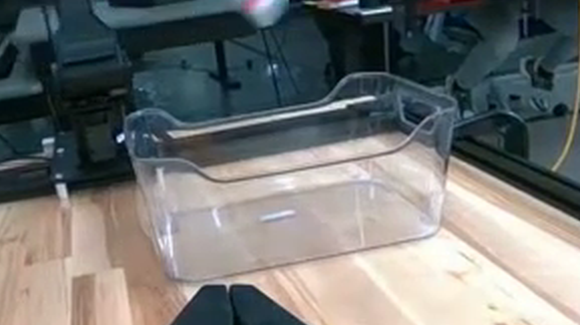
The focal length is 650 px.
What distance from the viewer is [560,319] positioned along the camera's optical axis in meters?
0.420

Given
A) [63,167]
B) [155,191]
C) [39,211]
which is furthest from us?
[63,167]

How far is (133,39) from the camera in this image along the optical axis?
40.96 inches

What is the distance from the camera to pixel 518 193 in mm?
599

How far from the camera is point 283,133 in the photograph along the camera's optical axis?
736 mm

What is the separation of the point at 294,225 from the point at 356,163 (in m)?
0.064

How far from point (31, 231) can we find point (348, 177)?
12.31 inches

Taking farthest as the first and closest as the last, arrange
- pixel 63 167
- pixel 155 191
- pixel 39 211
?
pixel 63 167, pixel 39 211, pixel 155 191

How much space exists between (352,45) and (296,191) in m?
2.259

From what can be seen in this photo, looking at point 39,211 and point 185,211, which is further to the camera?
point 39,211

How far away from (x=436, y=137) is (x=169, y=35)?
663 millimetres

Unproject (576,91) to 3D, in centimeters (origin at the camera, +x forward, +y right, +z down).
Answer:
(328.5, 129.4, -32.1)

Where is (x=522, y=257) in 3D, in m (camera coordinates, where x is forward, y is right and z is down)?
(0.494, 0.162, 0.069)

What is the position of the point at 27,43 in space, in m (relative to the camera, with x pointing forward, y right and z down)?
(1.027, -0.432, -0.199)

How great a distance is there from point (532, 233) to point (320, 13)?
229.8 centimetres

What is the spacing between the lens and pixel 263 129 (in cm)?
72.9

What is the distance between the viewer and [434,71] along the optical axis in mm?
3534

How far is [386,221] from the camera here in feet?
1.687

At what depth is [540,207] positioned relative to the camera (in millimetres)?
570

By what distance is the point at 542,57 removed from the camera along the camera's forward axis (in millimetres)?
3346

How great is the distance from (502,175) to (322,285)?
0.828 feet

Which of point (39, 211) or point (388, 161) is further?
point (39, 211)

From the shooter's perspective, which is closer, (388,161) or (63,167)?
(388,161)
